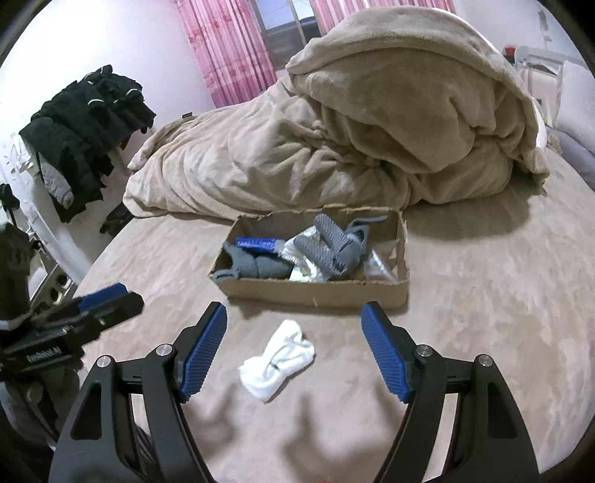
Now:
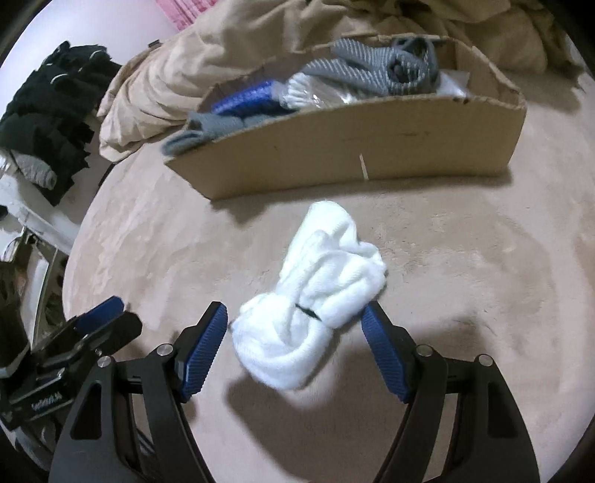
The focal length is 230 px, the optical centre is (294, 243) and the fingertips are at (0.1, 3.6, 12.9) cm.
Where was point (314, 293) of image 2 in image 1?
[278, 359]
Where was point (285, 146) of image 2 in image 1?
[275, 289]
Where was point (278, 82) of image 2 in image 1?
[279, 240]
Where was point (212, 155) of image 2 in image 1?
[236, 283]
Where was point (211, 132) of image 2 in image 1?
[238, 272]
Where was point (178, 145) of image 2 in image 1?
[221, 279]
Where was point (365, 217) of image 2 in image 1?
[311, 327]
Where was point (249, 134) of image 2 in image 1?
[258, 282]
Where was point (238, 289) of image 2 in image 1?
[240, 353]
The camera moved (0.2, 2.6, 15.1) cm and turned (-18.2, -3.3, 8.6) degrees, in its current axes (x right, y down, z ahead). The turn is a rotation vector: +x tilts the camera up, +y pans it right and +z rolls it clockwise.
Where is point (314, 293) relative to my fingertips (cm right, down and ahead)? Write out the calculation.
Match in image 1: (278, 359)
Lens distortion: too large to triangulate
Estimated depth ~ 10.0 cm
Right of the camera = (x - centre x) * depth / focal length = (314 - 294) * 10.0 / 230 = 0.9 cm
Down from the camera = (y - centre y) * depth / focal length = (293 - 243) * 10.0 / 230 = 2.2 cm
Offset = (right, down, depth) - fingertips = (0.9, 2.2, 10.0) - (0.1, 3.6, 12.9) = (0.8, -1.4, -2.9) cm
Between the fingers? no
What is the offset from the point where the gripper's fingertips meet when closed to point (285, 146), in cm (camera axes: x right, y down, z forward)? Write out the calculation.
Match in image 1: (275, 289)
Lens distortion: too large to triangulate
Estimated depth ~ 12.8 cm
Right of the camera ~ -0.5 cm
Down from the camera ~ -5.8 cm
Offset = (right, down, depth) - fingertips = (-0.5, -5.8, 12.8) - (0.1, 3.6, 12.9) = (-0.6, -9.4, -0.1) cm
Between the fingers? no
